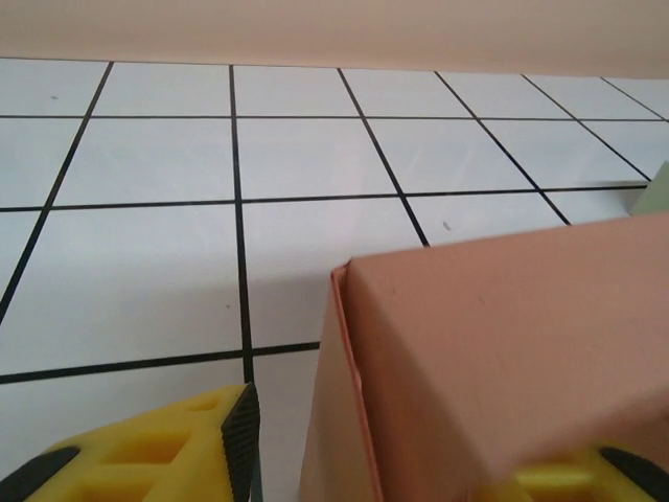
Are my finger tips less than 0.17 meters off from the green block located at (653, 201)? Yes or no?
No

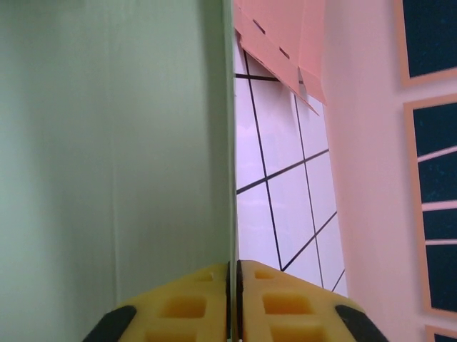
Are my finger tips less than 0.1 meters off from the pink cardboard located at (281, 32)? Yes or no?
No

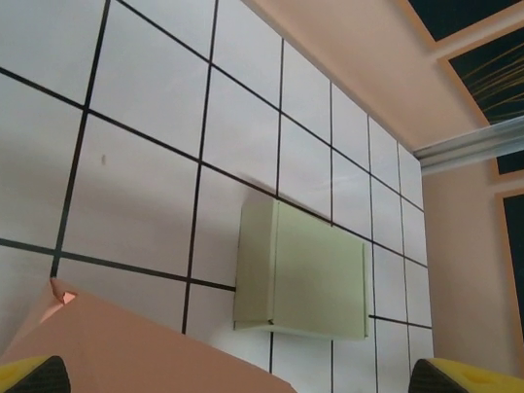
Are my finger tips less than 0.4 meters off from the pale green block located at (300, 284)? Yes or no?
Yes

